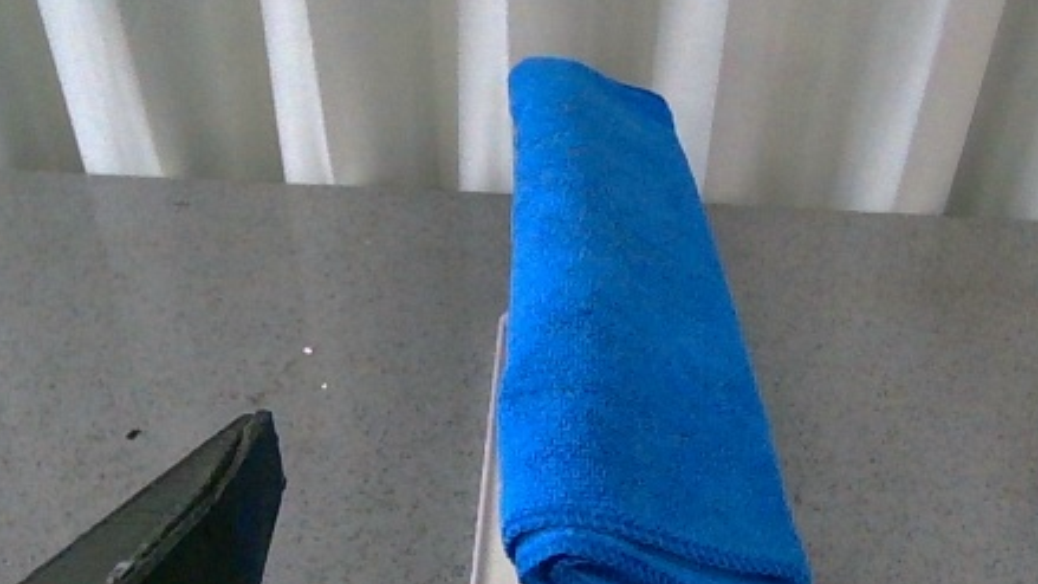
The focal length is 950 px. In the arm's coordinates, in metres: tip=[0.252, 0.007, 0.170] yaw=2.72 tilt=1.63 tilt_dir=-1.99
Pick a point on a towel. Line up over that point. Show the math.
Towel: at (644, 507)
Going straight down, the gripper lands: below the picture
Error right in the picture ~ 0.018 m
Error up in the picture ~ 0.150 m
Picture right, in the arm's axes = (cos(yaw), sin(yaw)) = (cos(2.72), sin(2.72)) = (-0.912, 0.409)
Picture up, in the arm's axes = (-sin(yaw), cos(yaw)) = (-0.409, -0.912)
Move = error right * picture right + error up * picture up = 0.018 * (-0.912, 0.409) + 0.150 * (-0.409, -0.912) = (-0.078, -0.129) m
New position = tip + move = (0.252, 0.007) + (-0.078, -0.129) = (0.174, -0.122) m
Length of the move = sqrt((-0.078)**2 + (-0.129)**2) = 0.151 m
Lined up before the move (within 0.02 m)? 0.151 >= 0.02, so no
